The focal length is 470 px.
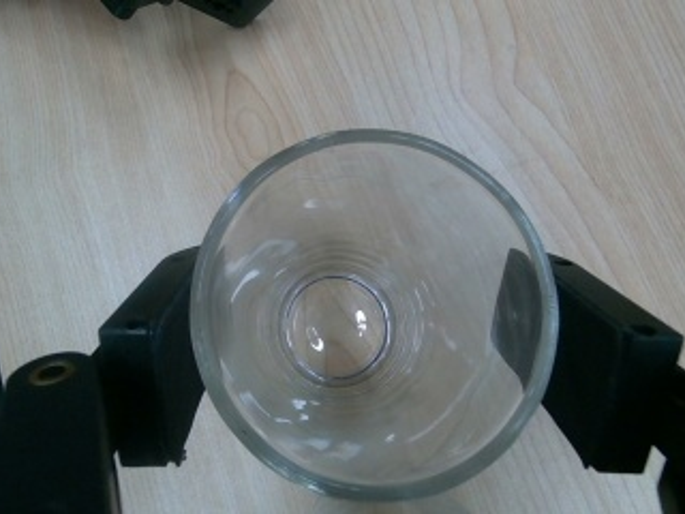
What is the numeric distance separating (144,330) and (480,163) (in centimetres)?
17.1

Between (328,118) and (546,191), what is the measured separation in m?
0.099

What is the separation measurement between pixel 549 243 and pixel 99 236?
187mm

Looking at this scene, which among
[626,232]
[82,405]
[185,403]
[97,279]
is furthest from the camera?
[626,232]

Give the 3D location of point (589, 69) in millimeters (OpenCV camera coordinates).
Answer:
(113, -86, 219)

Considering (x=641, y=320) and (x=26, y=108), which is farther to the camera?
(x=26, y=108)

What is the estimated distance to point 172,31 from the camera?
0.677 ft

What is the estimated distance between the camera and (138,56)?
0.665ft

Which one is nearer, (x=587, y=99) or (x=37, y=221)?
(x=37, y=221)

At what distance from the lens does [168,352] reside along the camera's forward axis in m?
0.073

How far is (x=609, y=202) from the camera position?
8.12 inches

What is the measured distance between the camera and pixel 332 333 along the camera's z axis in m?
0.181

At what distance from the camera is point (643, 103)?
0.217 m

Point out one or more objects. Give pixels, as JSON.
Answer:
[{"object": "clear glass", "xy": [373, 311]}]

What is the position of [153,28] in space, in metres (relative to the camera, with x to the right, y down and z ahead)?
(-0.086, -0.104, 0.206)

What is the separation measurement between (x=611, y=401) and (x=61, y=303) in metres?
0.187

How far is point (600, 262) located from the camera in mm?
201

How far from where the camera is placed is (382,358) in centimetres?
17.8
